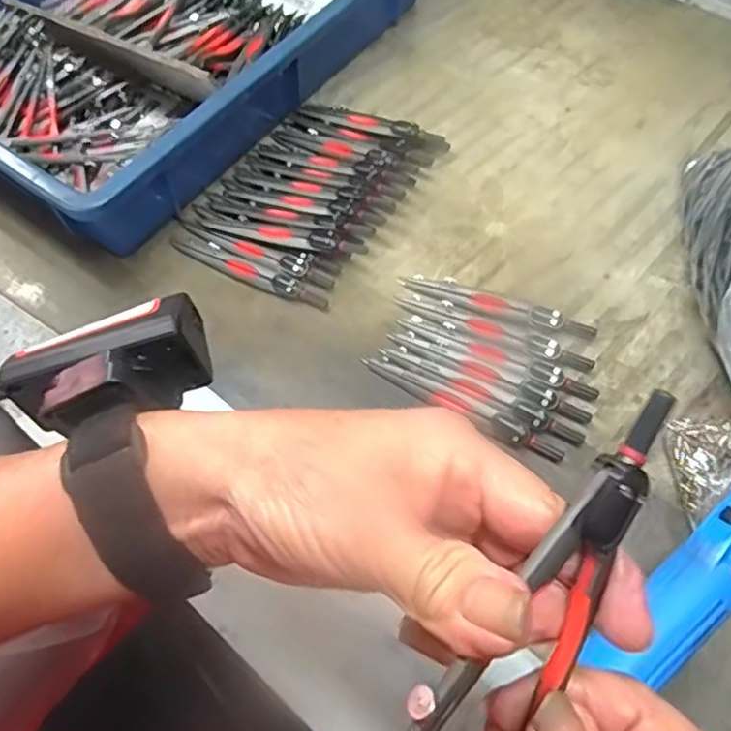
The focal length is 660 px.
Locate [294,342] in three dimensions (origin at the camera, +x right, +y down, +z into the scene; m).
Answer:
(-0.049, -0.017, 0.456)

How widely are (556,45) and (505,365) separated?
0.35m

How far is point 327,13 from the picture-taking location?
19.92 inches

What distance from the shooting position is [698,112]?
0.54m

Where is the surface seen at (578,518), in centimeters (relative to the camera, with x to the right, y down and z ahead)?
(5.4, 3.8, 17.6)

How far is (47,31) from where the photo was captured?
1.723 feet

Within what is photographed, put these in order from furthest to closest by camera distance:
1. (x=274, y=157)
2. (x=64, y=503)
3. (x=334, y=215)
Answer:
(x=274, y=157) > (x=334, y=215) > (x=64, y=503)

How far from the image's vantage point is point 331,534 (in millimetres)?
178

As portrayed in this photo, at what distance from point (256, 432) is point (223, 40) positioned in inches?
17.73

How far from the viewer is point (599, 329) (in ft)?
1.46

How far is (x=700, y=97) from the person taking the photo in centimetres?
54.9

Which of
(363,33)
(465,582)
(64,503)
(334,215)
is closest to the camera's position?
(465,582)

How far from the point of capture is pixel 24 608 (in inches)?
8.41

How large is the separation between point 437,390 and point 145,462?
0.785 ft

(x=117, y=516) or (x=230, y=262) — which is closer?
(x=117, y=516)

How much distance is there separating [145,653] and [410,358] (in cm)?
43.1

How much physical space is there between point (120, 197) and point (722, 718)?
0.44 meters

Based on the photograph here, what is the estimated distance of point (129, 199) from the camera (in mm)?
431

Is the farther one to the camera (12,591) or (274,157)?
(274,157)

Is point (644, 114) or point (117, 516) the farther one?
point (644, 114)

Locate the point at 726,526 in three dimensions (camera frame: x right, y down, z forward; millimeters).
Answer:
(172, 75, 336)

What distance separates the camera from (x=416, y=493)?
0.19 m

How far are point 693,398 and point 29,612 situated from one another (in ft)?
1.24
